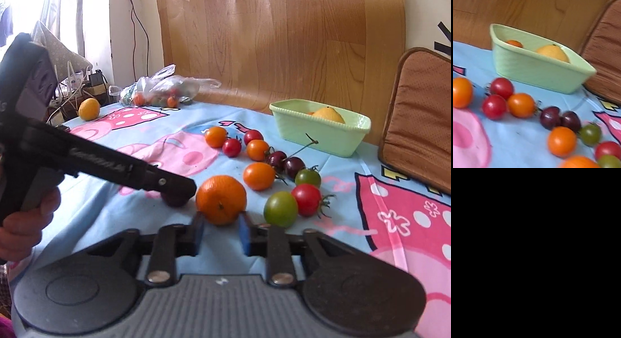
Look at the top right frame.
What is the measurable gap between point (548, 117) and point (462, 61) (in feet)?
0.555

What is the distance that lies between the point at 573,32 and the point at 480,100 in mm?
333

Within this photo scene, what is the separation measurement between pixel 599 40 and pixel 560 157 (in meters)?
0.369

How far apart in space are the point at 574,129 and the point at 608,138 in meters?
0.067

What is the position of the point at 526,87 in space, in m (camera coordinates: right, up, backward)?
(-0.015, -0.005, -0.340)

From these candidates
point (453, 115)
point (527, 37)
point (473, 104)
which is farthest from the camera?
point (527, 37)

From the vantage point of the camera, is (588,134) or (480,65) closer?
(588,134)

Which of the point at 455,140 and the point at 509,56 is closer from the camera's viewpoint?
the point at 455,140

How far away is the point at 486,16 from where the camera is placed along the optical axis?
46.4 cm

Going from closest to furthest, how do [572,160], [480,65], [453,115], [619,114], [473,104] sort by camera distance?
1. [572,160]
2. [453,115]
3. [473,104]
4. [480,65]
5. [619,114]

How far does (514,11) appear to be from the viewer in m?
0.471

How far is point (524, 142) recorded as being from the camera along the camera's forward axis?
221 millimetres

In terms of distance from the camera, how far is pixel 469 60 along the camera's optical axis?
0.353 metres

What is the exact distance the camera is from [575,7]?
19.27 inches

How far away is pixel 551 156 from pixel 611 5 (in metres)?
0.403

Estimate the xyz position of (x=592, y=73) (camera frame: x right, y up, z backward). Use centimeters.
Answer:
(8.8, 1.8, -36.1)

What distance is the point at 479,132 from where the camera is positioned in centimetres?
20.8

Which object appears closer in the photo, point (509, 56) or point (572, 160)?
point (572, 160)

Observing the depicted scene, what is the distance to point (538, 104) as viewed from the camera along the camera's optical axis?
0.301m

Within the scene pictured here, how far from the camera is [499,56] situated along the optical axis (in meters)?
0.329

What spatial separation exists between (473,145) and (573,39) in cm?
40.0

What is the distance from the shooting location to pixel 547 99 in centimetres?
32.4

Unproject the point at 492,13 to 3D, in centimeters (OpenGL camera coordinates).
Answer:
(-9.1, 15.1, -46.4)
